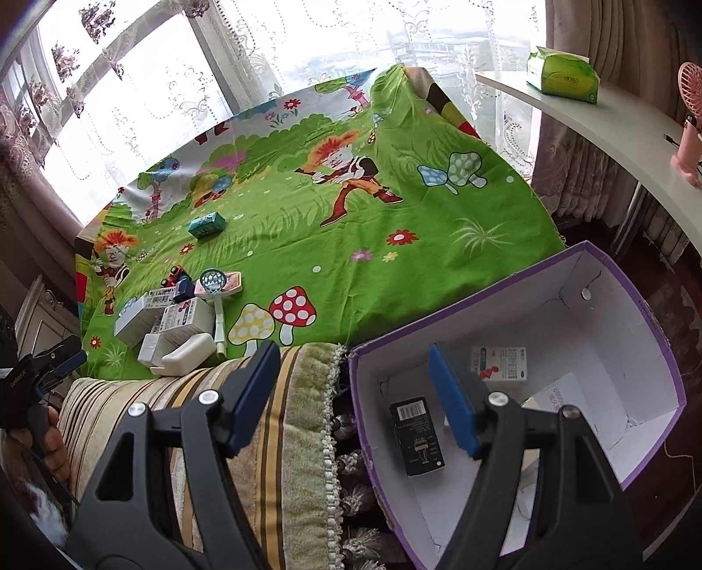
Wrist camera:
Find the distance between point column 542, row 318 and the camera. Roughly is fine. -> approximately 30 cm
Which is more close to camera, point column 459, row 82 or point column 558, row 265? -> point column 558, row 265
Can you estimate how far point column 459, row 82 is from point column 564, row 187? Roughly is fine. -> approximately 59 cm
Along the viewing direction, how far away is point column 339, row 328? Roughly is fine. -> approximately 26 cm
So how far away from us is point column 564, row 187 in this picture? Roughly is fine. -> approximately 76 cm
